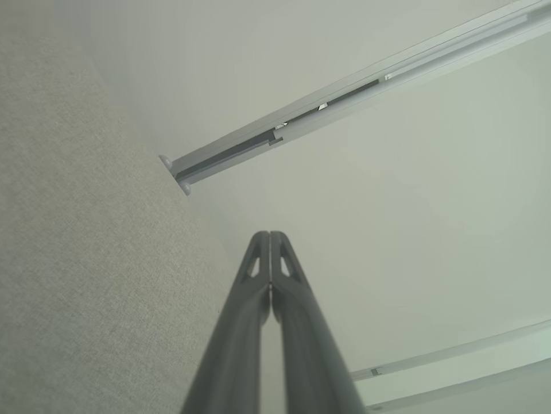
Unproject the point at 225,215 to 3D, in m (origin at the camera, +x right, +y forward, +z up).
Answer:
(-0.134, 0.769, -0.023)

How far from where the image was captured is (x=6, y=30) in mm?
210

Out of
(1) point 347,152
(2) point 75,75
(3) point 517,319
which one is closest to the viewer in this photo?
(2) point 75,75

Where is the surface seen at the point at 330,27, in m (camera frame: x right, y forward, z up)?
(0.108, 0.558, 0.350)

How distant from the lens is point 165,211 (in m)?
0.327

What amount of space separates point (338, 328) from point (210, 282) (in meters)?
0.772

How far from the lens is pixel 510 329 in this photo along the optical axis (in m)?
1.007

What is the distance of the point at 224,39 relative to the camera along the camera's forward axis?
563 mm

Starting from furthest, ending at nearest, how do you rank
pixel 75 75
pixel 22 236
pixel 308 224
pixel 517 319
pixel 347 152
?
pixel 517 319, pixel 308 224, pixel 347 152, pixel 75 75, pixel 22 236

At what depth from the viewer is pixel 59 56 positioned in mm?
262

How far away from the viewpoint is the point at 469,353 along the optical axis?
3.497 ft

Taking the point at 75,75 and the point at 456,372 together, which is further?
the point at 456,372

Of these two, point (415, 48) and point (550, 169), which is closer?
point (415, 48)

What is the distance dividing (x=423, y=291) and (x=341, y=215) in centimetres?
42.1

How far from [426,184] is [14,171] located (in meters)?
0.792

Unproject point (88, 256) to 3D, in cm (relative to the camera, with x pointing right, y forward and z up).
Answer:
(-13.4, 19.8, -3.6)

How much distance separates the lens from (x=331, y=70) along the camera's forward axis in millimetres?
596

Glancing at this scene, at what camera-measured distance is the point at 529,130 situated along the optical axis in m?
0.674

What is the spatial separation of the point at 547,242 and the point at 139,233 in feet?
3.666

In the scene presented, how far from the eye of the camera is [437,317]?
96.6cm

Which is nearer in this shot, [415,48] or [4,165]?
[4,165]

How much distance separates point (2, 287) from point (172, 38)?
563 millimetres

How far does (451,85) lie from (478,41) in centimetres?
9.2
